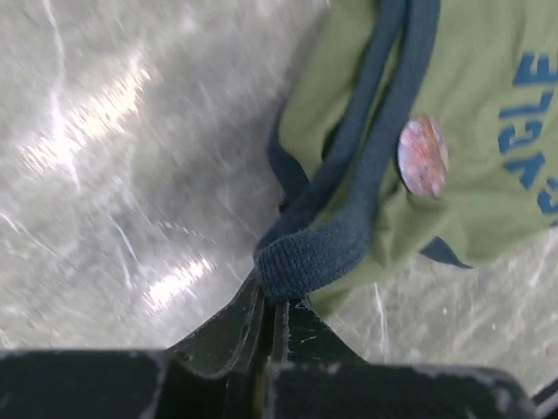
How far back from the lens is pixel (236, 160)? approx. 221 mm
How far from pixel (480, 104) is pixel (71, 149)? approx. 207 mm
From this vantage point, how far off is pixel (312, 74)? approx. 210 mm
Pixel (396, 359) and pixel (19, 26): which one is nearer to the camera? pixel (19, 26)
